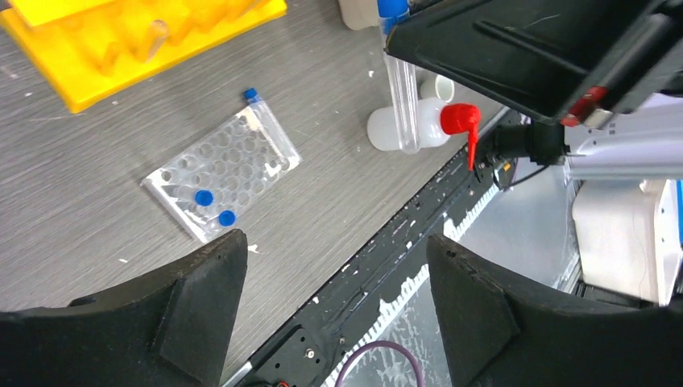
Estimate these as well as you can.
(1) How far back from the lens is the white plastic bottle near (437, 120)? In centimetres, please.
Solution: 39.6 centimetres.
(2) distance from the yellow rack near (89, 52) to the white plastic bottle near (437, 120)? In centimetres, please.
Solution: 33.4 centimetres.
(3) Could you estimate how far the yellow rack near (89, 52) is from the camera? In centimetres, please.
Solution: 27.4 centimetres.
